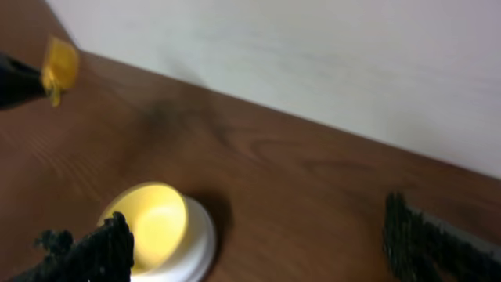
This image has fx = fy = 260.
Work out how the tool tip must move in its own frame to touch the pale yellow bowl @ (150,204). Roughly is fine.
Left: 14 centimetres, down: 17 centimetres, forward: 23 centimetres.
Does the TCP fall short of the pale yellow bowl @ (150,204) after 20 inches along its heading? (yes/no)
No.
